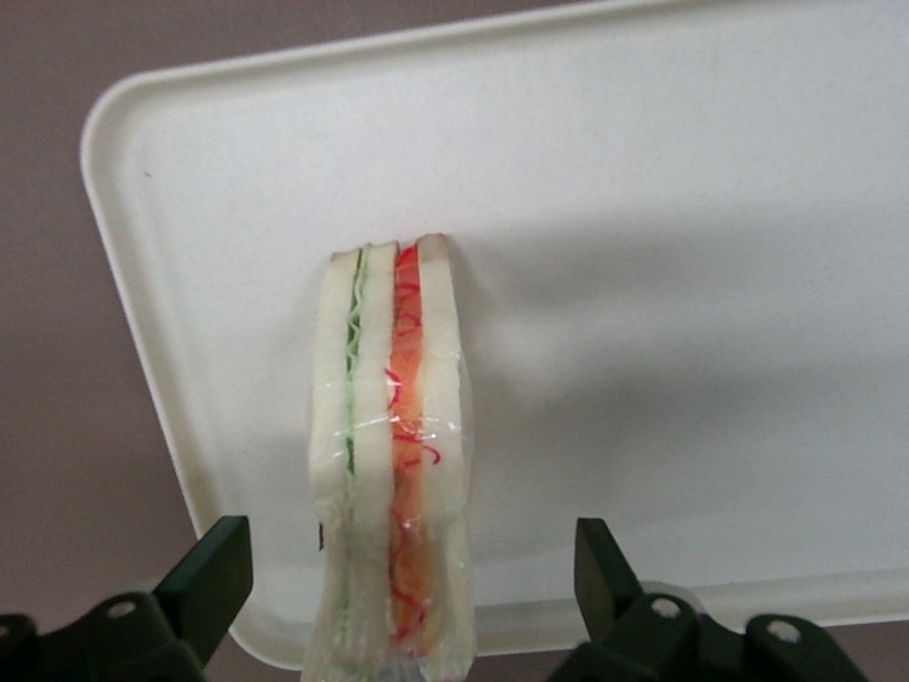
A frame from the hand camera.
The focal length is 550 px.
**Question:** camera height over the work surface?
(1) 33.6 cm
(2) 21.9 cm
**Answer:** (2) 21.9 cm

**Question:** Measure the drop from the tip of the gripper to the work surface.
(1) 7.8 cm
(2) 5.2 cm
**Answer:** (1) 7.8 cm

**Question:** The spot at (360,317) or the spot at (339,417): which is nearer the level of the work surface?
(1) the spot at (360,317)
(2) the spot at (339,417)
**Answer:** (1) the spot at (360,317)

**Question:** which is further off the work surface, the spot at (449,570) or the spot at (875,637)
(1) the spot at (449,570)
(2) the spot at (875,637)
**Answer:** (1) the spot at (449,570)

